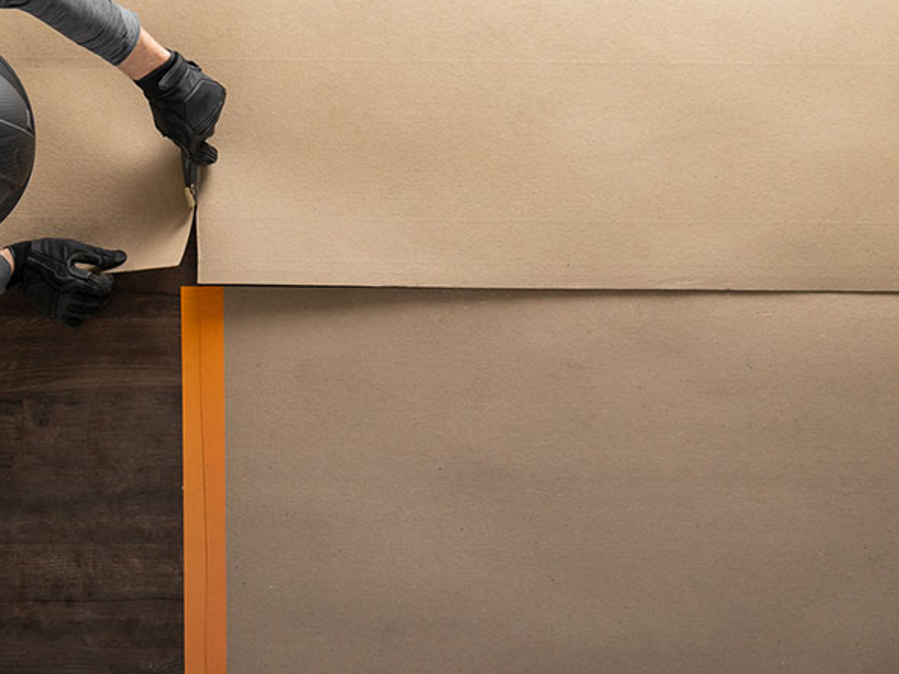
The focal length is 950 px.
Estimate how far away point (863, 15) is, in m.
1.412
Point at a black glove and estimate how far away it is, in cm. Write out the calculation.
Location: (64, 277)
Endpoints: (15, 265), (111, 288)
Apparent size = √((111 − 15)² + (288 − 265)²) = 99 px
True size ≈ 14.5 cm
Distance from the camera = focal length × true size ÷ apparent size = 950 × 14.5 ÷ 99 = 139.1 cm
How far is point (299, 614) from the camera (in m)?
1.448
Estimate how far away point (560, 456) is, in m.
1.439
